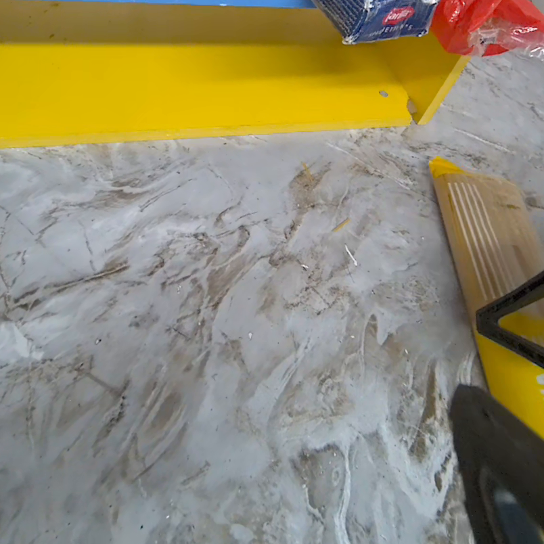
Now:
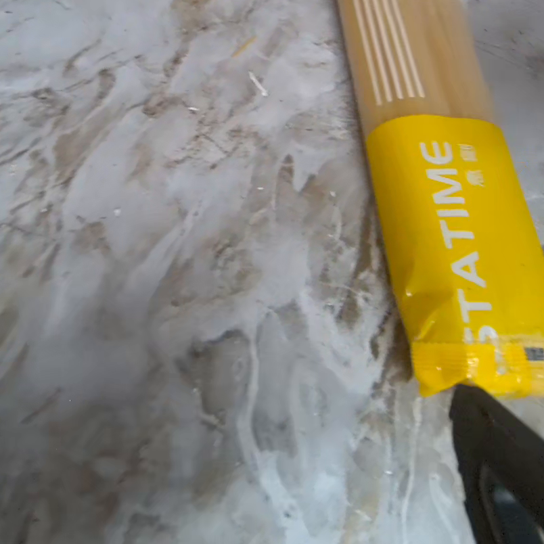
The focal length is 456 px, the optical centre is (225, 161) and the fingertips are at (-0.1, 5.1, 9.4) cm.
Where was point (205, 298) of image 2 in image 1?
[312, 414]
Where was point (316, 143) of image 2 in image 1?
[394, 309]
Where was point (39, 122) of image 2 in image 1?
[197, 257]
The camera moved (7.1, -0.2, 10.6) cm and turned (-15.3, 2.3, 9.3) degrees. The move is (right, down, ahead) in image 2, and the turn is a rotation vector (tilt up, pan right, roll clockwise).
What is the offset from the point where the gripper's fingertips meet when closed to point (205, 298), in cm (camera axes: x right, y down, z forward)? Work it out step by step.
Match in image 1: (312, 414)
Lens distortion: small
Corrected for the turn = (312, 414) rotated by (15.3, -2.3, -9.3) degrees = (312, 258)
Shift in x = 312 − 205 = 107 px
Pixels from centre = 312 − 225 = 87 px
Depth = (focal length × move right − pixels from centre × move ahead) / shift = (456 × 7.1 − 87 × 10.6) / 107 = (3237.6 − 922.2) / 107 = 2315.4 / 107 = 21.6 cm
Right of the camera ≈ -0.9 cm
Down from the camera ≈ 6.1 cm
Offset = (right, down, depth) − fingertips = (-0.9, 6.1, 21.6) − (-0.1, 5.1, 9.4) = (-0.8, 1.0, 12.2) cm
Is that point where the fingertips would close? no
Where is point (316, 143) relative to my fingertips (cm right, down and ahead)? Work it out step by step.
Match in image 1: (394, 309)
Lens distortion: small
Corrected for the turn = (394, 309) rotated by (15.3, -2.3, -9.3) degrees = (378, 156)
Shift in x = 378 − 316 = 62 px
Pixels from centre = 378 − 225 = 153 px
Depth = (focal length × move right − pixels from centre × move ahead) / shift = (456 × 7.1 − 153 × 10.6) / 62 = (3237.6 − 1621.8) / 62 = 1615.8 / 62 = 26.1 cm
Right of the camera ≈ 5.3 cm
Down from the camera ≈ -0.9 cm
Offset = (right, down, depth) − fingertips = (5.3, -0.9, 26.1) − (-0.1, 5.1, 9.4) = (5.4, -6.0, 16.7) cm
Is that point where the fingertips would close? no
